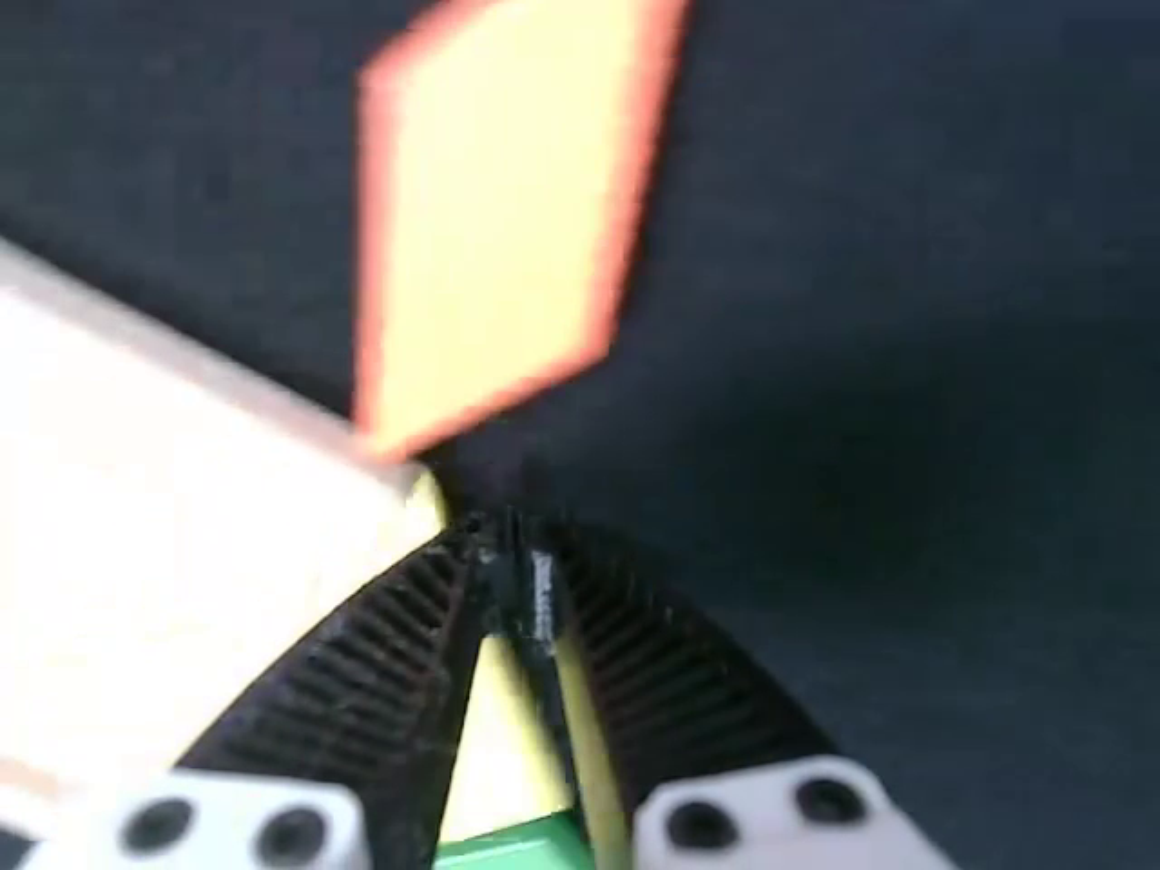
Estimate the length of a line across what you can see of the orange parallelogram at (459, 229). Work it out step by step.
Actual size ~ 3.5 cm
Edge pixels: (357, 228), (636, 232)
Size in the image = sqrt((636 - 357)**2 + (232 - 228)**2) = 279 px
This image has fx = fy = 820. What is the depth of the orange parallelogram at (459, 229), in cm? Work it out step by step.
Depth = focal length * actual size / size in the image = 820 * 3.5 / 279 = 10.3 cm
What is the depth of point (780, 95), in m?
0.092
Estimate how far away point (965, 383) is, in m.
0.109
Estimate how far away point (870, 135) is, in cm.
9.4
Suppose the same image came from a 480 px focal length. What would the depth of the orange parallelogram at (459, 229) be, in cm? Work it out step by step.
Depth = focal length * actual size / size in the image = 480 * 3.5 / 279 = 6.0 cm
